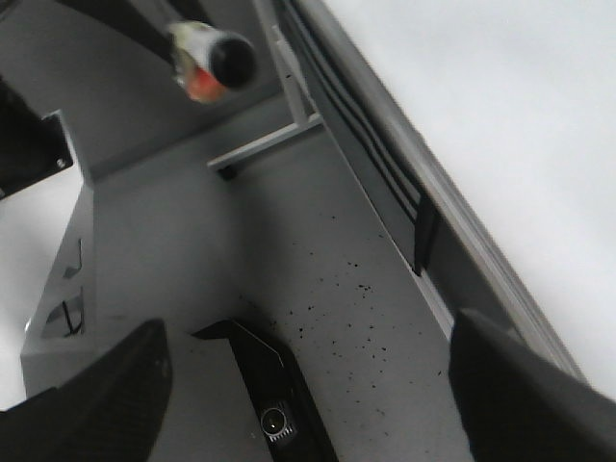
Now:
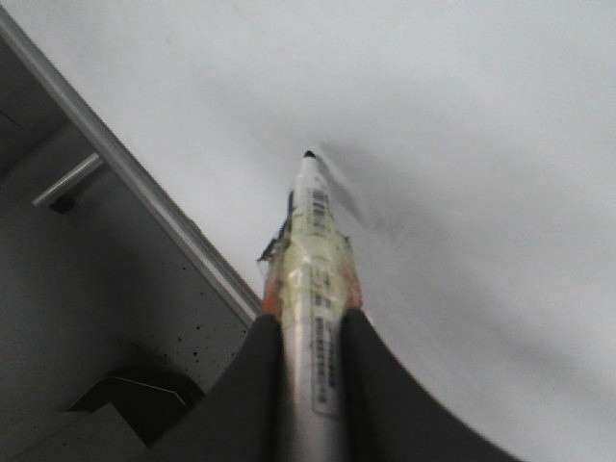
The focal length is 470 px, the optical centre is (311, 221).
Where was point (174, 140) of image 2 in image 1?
[436, 69]
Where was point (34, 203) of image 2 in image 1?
[209, 163]
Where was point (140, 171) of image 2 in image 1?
[391, 95]
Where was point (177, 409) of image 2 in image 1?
[276, 368]
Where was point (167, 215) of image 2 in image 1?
[404, 130]
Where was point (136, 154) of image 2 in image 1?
[393, 81]
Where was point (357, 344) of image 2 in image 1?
on the gripper
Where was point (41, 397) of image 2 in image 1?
[166, 322]
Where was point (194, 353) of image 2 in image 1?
[300, 329]
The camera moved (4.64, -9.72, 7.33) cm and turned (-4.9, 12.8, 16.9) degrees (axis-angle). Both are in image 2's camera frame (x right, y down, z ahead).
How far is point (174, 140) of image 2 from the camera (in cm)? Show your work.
Same point in image 1: (436, 69)
Lens distortion: small
Without the rotation = (436, 69) rotated by (4.9, -12.8, -16.9) degrees = (276, 13)
Disparity in y = 13 - 140 = -127 px
Pixels from centre = 13 - 221 = -208 px
Depth = (focal length * move down - pixels from centre * move ahead) / disparity = (470 * (-9.72) - (-208) * 7.33) / (-127) = (-4568.4 - (-1524.64)) / (-127) = -3043.76 / (-127) = 24.0 cm
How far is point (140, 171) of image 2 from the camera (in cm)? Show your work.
Same point in image 1: (391, 95)
Lens distortion: small
Without the rotation = (391, 95) rotated by (4.9, -12.8, -16.9) degrees = (240, 49)
Disparity in y = 49 - 171 = -122 px
Pixels from centre = 49 - 221 = -172 px
Depth = (focal length * move down - pixels from centre * move ahead) / disparity = (470 * (-9.72) - (-172) * 7.33) / (-122) = (-4568.4 - (-1260.76)) / (-122) = -3307.64 / (-122) = 27.1 cm
